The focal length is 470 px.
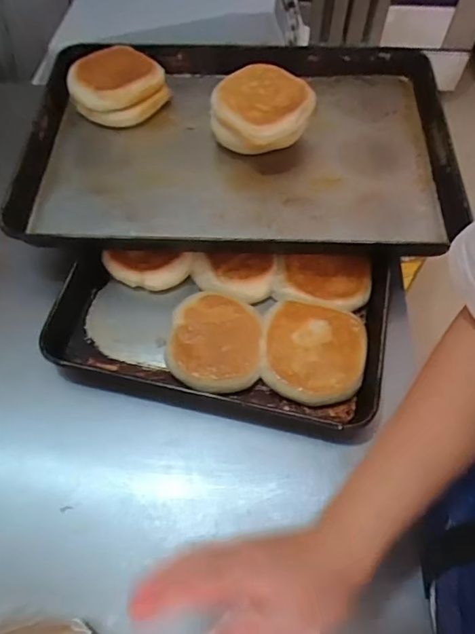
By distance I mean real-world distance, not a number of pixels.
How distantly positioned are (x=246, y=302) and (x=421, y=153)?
0.353 metres

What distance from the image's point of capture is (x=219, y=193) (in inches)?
26.85

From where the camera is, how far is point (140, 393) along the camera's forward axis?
58.2 cm

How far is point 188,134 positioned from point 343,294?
0.369m

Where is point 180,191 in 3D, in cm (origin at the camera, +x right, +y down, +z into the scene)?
(-8.2, -18.2, 69.0)

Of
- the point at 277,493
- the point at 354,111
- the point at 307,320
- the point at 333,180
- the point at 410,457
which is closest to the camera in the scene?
the point at 410,457

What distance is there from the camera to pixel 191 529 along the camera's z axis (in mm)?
512

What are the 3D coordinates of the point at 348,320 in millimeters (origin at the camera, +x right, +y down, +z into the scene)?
(140, 5, 598)

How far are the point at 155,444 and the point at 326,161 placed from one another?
1.517 feet

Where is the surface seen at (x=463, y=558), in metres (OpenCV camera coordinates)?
(0.178, 0.190, 0.373)

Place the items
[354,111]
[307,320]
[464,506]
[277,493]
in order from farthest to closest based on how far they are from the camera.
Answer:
[354,111]
[307,320]
[277,493]
[464,506]

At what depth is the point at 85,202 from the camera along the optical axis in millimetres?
659

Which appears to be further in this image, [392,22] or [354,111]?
[392,22]

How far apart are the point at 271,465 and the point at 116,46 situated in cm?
70.4

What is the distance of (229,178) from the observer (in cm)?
70.5

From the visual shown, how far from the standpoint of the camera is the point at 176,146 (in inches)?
29.17

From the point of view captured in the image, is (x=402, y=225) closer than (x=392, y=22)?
Yes

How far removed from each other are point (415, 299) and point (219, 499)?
0.377m

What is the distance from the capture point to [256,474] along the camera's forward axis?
53.5cm

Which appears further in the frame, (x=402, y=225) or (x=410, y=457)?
(x=402, y=225)

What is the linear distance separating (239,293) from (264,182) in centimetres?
18.2

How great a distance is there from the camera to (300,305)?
60.7 centimetres

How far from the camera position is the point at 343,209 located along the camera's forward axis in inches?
26.30
